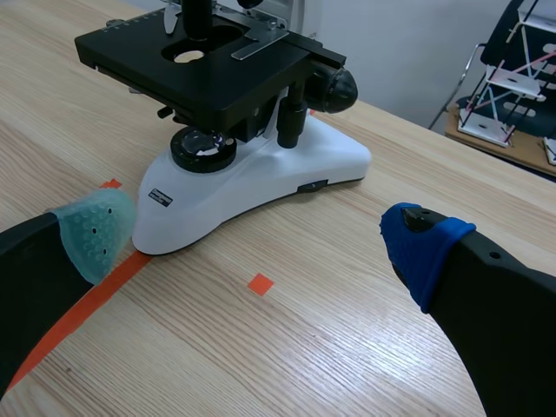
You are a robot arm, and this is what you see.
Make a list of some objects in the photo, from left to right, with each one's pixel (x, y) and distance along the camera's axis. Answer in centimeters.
1. orange tape: [94, 299]; 30.9 cm
2. white and black microscope: [243, 84]; 23.2 cm
3. orange tape: [260, 284]; 34.1 cm
4. white tiered rack: [499, 82]; 96.8 cm
5. black chair: [504, 48]; 99.4 cm

